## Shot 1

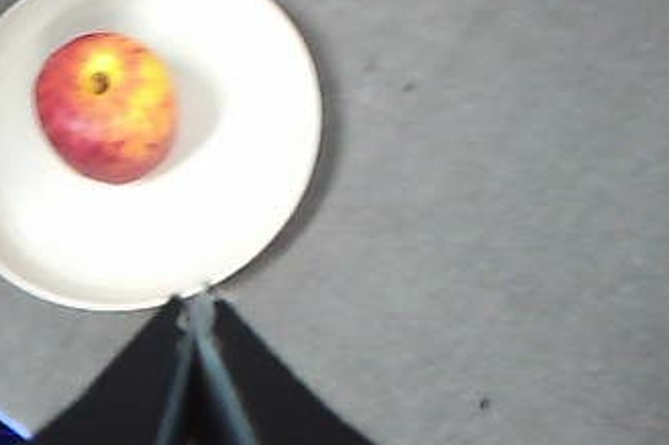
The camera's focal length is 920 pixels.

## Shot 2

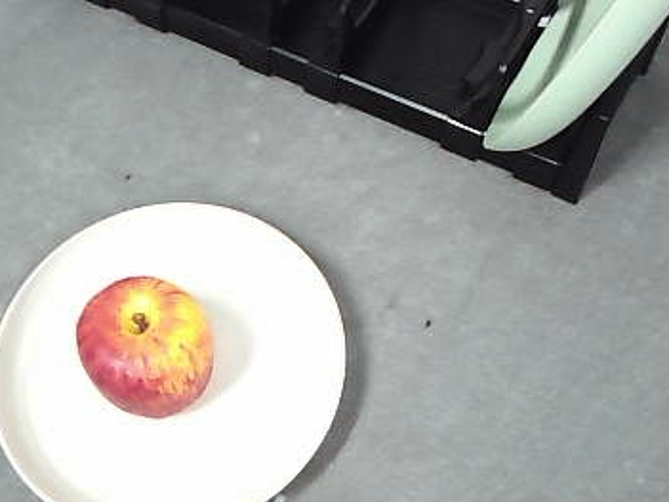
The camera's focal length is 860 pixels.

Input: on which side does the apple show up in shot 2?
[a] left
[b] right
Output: [a]
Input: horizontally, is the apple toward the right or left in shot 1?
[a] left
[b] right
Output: [a]
